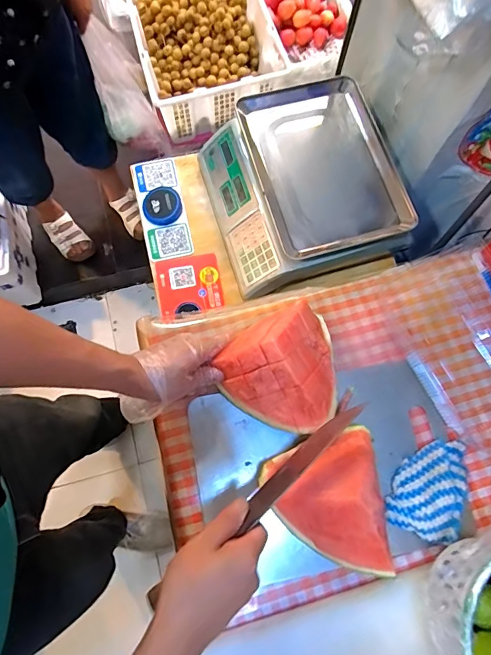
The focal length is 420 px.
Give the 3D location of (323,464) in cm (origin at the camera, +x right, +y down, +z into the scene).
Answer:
(9.2, 16.2, 50.1)

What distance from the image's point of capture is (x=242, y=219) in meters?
0.80

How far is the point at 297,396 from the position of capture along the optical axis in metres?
0.51

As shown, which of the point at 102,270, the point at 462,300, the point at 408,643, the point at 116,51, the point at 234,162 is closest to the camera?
the point at 408,643

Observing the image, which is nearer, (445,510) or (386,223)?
(445,510)

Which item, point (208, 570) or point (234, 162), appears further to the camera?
point (234, 162)

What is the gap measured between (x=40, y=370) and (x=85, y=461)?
3.451ft

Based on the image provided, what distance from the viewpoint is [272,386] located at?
1.713 ft

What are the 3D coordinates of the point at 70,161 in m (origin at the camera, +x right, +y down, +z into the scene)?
(-0.568, -0.540, 1.377)

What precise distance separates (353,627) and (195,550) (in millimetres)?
247

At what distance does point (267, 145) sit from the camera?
0.79m

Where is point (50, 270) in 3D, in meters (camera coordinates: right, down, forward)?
(-0.671, -0.197, 1.460)

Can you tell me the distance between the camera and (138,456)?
136.4 cm

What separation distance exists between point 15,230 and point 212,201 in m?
0.81

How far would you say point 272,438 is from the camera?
1.869 ft

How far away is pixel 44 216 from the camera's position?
1.45 m

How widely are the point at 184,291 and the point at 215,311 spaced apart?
0.644 ft

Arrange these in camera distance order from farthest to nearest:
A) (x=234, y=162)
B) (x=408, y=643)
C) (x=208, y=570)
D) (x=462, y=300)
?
(x=234, y=162) → (x=462, y=300) → (x=408, y=643) → (x=208, y=570)

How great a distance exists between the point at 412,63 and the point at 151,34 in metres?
0.80

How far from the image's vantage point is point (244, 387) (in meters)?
0.54

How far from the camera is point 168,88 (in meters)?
1.19

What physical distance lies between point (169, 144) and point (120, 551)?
1154 millimetres

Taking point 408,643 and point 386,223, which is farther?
point 386,223
